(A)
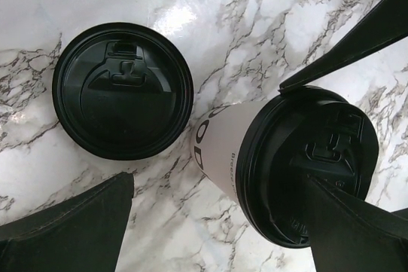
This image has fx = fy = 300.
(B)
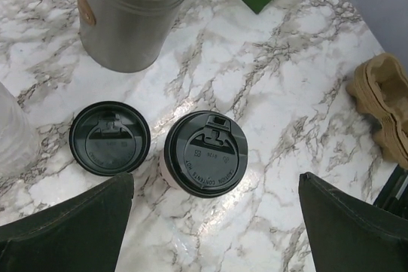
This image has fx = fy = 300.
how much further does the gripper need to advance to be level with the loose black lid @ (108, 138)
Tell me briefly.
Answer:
153 millimeters or so.
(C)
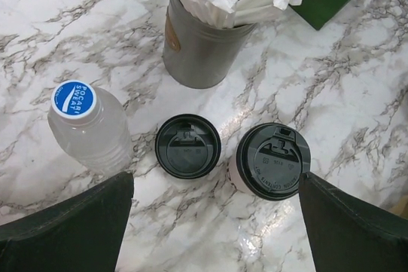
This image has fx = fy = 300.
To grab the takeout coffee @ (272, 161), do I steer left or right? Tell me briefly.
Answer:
Looks like right.
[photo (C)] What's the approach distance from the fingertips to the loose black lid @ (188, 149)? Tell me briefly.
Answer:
Looks like 179 millimeters.
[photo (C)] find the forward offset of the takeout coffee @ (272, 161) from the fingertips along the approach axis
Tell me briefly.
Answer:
Close to 111 millimeters.
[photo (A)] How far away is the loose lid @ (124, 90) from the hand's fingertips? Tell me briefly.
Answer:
Looks like 104 millimeters.
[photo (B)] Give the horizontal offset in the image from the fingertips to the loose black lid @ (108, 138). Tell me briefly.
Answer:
About 139 millimeters left, I think.
